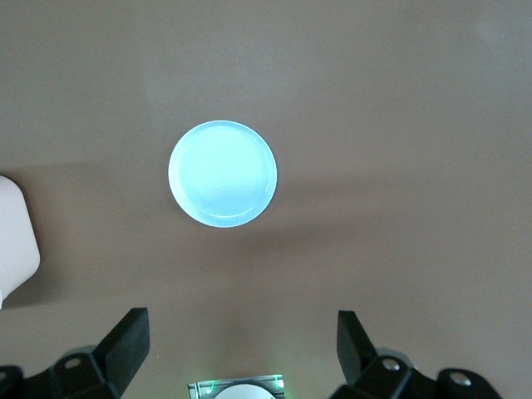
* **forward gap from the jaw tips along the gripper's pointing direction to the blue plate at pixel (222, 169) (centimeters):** 41
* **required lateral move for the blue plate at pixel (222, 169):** left
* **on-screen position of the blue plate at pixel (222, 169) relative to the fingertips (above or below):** above
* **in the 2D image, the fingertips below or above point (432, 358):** above
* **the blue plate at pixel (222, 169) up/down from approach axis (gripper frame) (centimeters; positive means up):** 7
